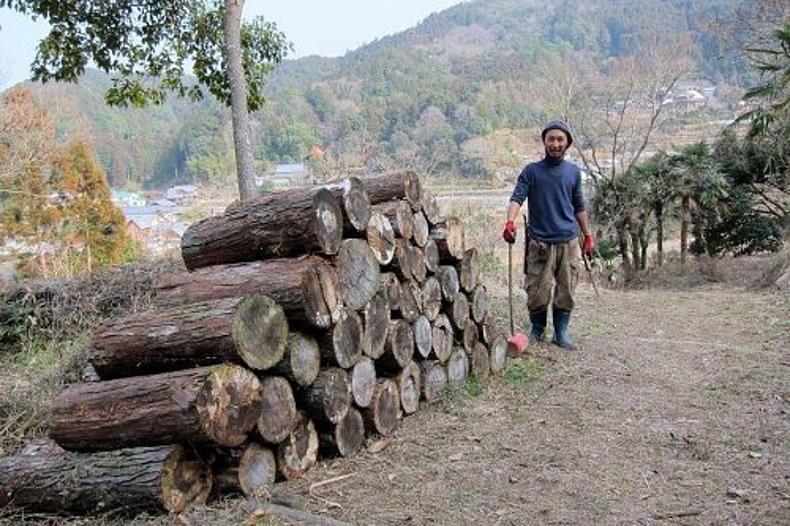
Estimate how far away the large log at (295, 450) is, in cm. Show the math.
Endpoints: (315, 425), (281, 477)
Actual size ≈ 33.0 cm
Size in pixels = √((315 − 281)² + (477 − 425)²) = 62 px
Focal length ≈ 680 px
Distance from the camera = focal length × actual size ÷ size in pixels = 680 × 33.0 ÷ 62 = 361.9 cm
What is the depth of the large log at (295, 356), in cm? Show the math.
Endpoints: (311, 336), (291, 381)
Actual size ≈ 26.4 cm
Size in pixels = √((311 − 291)² + (381 − 336)²) = 49 px
Distance from the camera = focal length × actual size ÷ size in pixels = 680 × 26.4 ÷ 49 = 366.4 cm
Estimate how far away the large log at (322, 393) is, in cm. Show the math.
Endpoints: (330, 367), (329, 424)
Actual size ≈ 31.1 cm
Size in pixels = √((330 − 329)² + (424 − 367)²) = 57 px
Distance from the camera = focal length × actual size ÷ size in pixels = 680 × 31.1 ÷ 57 = 371.0 cm
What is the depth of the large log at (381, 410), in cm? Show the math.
Endpoints: (382, 378), (382, 436)
Actual size ≈ 35.6 cm
Size in pixels = 436 − 378 = 58 px
Distance from the camera = focal length × actual size ÷ size in pixels = 680 × 35.6 ÷ 58 = 417.4 cm
